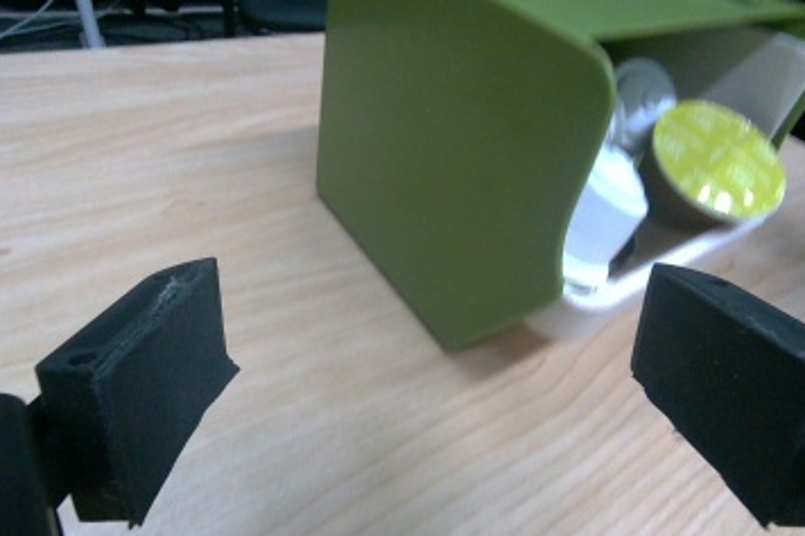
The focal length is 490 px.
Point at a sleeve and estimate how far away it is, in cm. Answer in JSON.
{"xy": [448, 148], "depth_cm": 16.4}
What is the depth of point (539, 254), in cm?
14.4
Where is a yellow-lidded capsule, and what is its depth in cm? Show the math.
Position in the image: (722, 166)
Opposite edges: (669, 110), (770, 211)
Apparent size = sqrt((770 - 669)**2 + (211 - 110)**2) = 143 px
Real size ~ 5.1 cm
Distance from the camera = focal length * real size / apparent size = 490 * 5.1 / 143 = 17.5 cm
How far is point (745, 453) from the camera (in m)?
0.070
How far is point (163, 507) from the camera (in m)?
0.150
